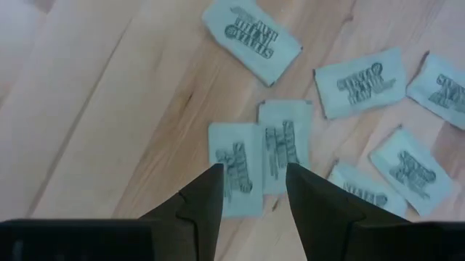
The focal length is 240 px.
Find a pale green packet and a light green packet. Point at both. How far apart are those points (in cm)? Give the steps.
Pale green packet: pixel (360, 83), depth ≈ 15.6 cm
Light green packet: pixel (244, 29), depth ≈ 14.8 cm
Gap in the image plane ≈ 8.4 cm
Depth gap = 15.6 − 14.8 = 0.8 cm
Straight-line distance = √(gap in the image plane² + depth gap²) = √(8.4² + 0.8²) = 8.4 cm
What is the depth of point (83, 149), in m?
0.147
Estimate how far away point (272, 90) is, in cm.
15.3
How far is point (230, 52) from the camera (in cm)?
15.0
